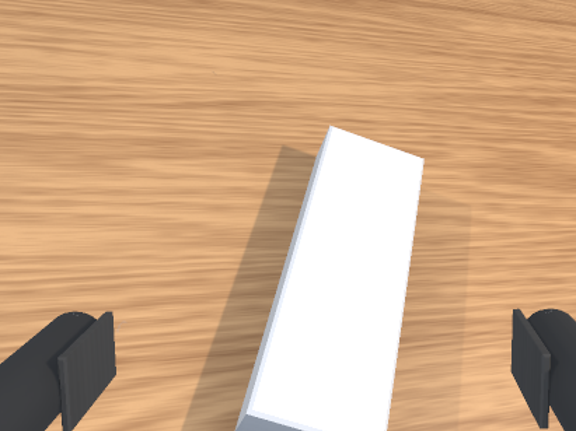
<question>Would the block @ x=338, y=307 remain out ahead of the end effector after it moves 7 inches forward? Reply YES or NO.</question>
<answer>NO.</answer>
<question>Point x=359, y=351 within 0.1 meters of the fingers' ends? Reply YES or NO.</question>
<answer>YES.</answer>
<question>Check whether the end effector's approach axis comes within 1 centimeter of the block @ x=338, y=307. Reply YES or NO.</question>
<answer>NO.</answer>
